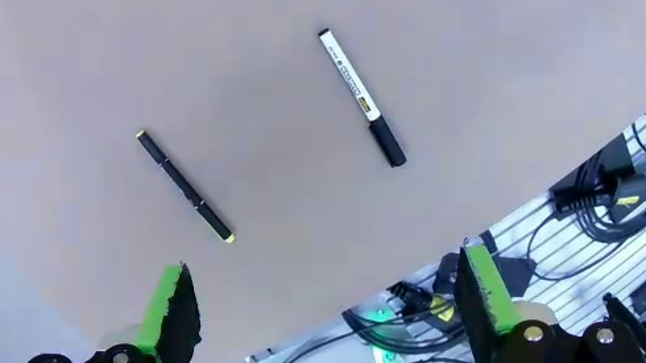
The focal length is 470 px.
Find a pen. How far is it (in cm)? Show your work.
Location: (380, 131)
Edges: (324, 31), (400, 165)
Size in pixels = √((400 - 324)² + (165 - 31)²) = 154 px
Actual size ≈ 13.7 cm
Depth = focal length × actual size / size in pixels = 470 × 13.7 / 154 = 41.8 cm
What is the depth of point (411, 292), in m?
0.633
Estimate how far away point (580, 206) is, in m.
0.578
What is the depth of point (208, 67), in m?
0.403
